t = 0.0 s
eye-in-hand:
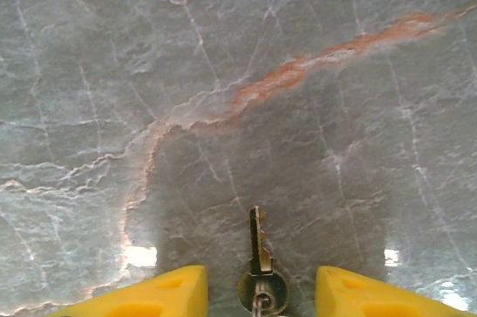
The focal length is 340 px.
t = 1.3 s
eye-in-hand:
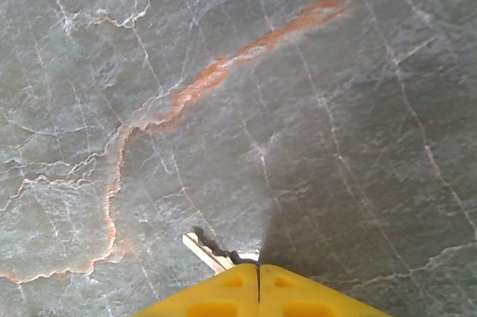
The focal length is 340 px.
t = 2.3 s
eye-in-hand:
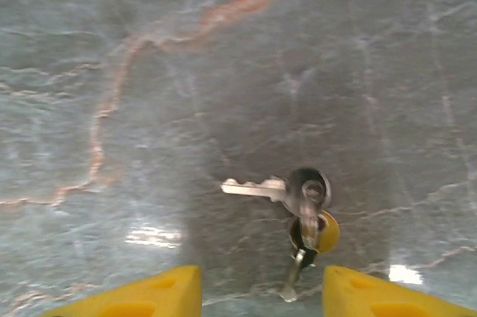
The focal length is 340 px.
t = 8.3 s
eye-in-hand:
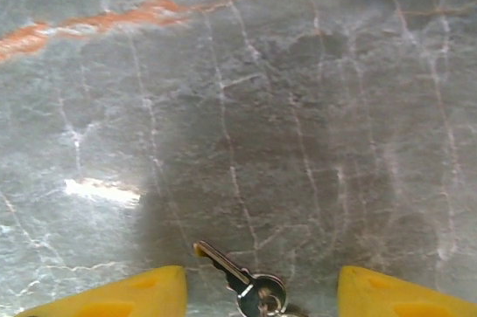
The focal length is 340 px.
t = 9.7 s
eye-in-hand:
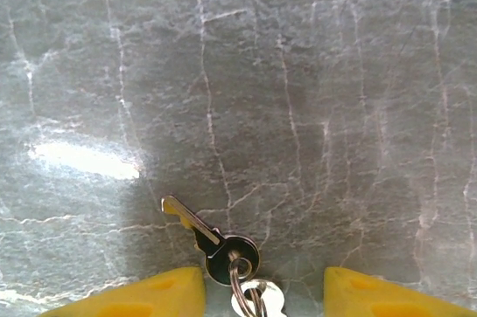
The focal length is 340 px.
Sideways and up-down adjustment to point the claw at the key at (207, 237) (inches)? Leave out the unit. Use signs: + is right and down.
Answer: -0.6, -0.6
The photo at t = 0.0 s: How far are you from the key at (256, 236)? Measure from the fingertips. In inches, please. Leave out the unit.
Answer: 0.5
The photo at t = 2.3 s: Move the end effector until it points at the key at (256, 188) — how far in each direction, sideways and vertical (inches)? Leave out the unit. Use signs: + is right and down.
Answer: -0.1, -0.8
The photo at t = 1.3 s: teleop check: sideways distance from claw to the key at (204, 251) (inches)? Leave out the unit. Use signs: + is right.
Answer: -0.7
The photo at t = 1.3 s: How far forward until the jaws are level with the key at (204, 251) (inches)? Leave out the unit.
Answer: 0.4
